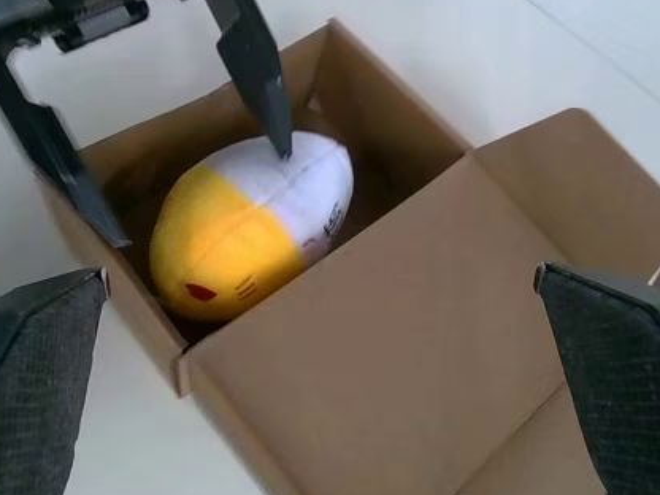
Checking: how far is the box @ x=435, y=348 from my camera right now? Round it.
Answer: 22 centimetres.
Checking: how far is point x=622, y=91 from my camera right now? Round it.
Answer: 37 centimetres.
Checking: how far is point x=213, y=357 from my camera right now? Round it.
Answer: 20 centimetres.
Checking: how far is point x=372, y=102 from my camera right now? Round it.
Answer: 28 centimetres.
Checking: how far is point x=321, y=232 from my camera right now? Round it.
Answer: 24 centimetres.
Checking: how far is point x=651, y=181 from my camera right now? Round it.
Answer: 24 centimetres.
